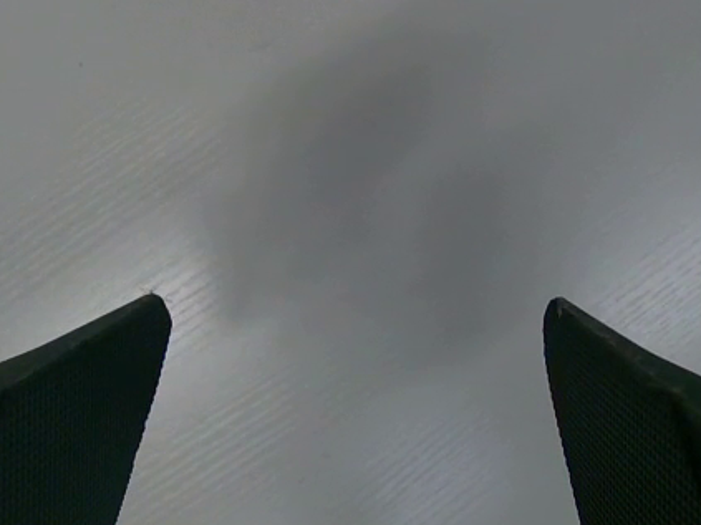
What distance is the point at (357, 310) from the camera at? About 0.301 m from the camera.
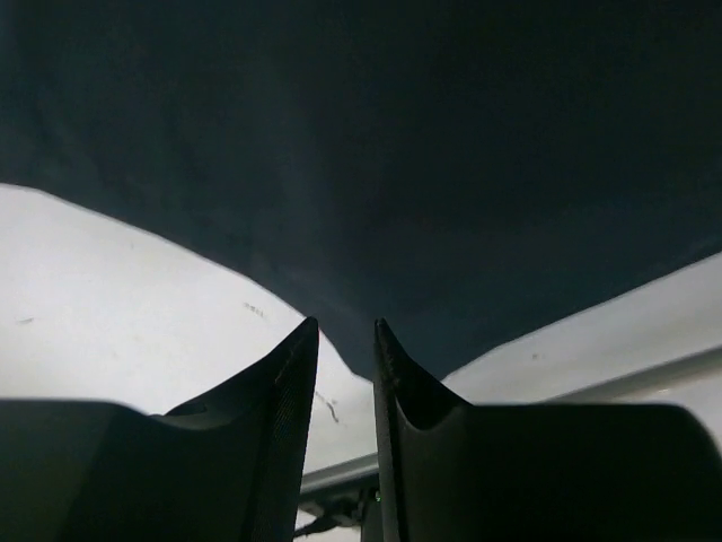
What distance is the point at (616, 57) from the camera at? About 0.136 m from the camera.
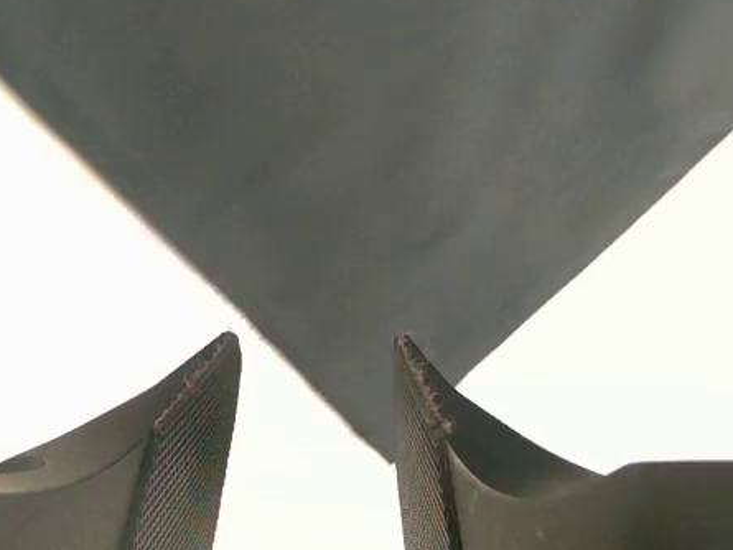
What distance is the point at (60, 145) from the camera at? About 0.170 m from the camera.
